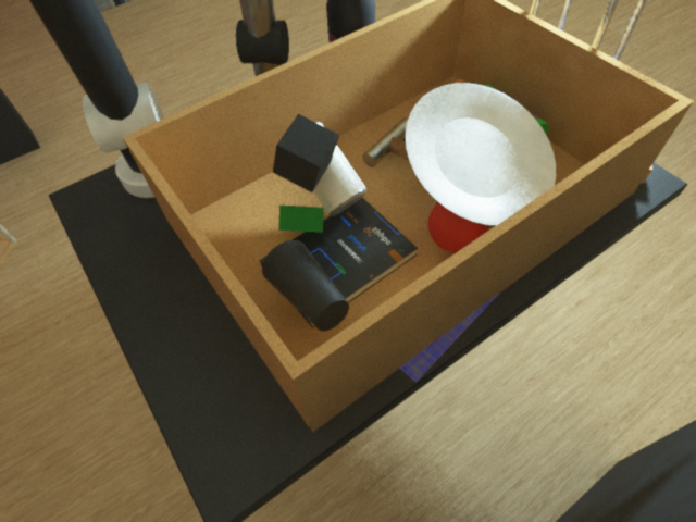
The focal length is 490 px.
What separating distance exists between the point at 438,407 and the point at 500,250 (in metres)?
1.00

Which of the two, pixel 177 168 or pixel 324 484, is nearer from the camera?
pixel 177 168

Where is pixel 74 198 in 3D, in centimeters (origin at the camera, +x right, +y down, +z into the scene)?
(-44.5, -10.2, 79.3)

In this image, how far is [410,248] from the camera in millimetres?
686

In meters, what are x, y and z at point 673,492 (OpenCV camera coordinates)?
(0.455, 0.323, 0.682)

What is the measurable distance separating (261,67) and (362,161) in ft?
0.70

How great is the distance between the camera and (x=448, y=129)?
676mm

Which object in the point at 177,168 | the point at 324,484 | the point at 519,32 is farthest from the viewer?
the point at 324,484

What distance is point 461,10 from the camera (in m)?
0.82

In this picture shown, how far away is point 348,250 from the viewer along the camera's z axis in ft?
2.26

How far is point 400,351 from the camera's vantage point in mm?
567

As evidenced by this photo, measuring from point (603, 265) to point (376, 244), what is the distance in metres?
1.30

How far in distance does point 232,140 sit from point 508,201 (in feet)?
1.31

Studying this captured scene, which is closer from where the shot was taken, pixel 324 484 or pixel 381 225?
pixel 381 225

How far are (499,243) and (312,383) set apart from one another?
245 mm

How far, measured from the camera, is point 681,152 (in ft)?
6.49

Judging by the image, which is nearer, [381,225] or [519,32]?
[381,225]

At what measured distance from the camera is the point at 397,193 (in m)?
0.77

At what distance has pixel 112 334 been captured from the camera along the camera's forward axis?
1.61 m

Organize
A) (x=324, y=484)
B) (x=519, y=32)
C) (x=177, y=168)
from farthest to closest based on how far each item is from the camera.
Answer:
(x=324, y=484), (x=519, y=32), (x=177, y=168)

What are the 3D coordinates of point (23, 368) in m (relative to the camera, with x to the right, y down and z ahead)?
(-1.036, 0.342, 1.558)

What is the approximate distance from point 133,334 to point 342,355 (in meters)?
0.34

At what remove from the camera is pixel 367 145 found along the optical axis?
833 millimetres
